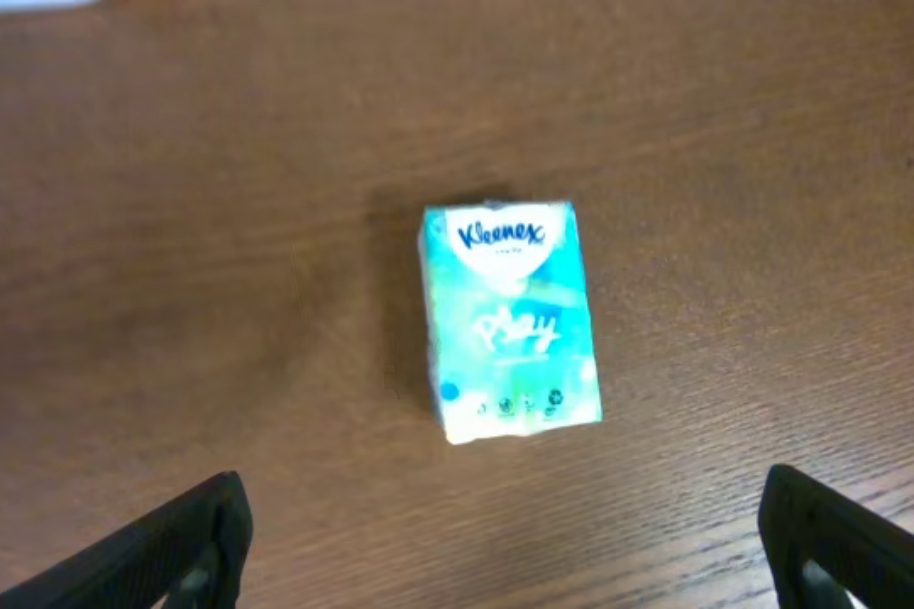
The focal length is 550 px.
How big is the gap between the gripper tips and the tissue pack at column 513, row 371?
8.1 cm

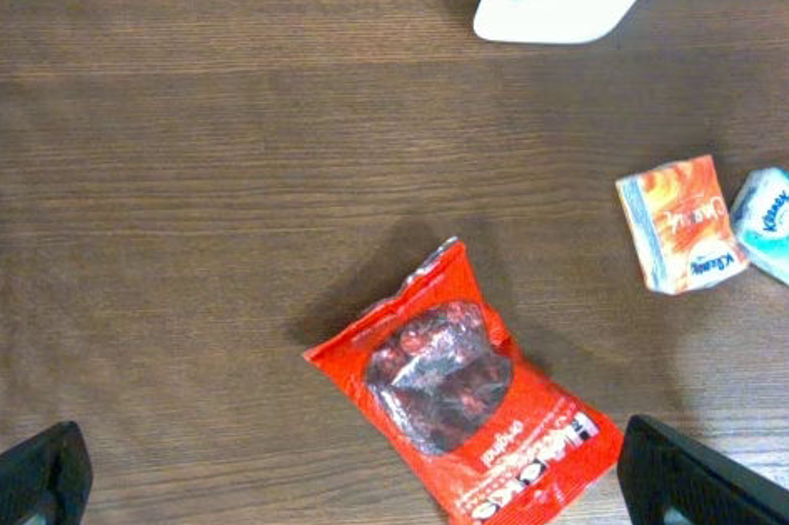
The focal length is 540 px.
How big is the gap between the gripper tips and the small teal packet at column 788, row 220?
35.9 cm

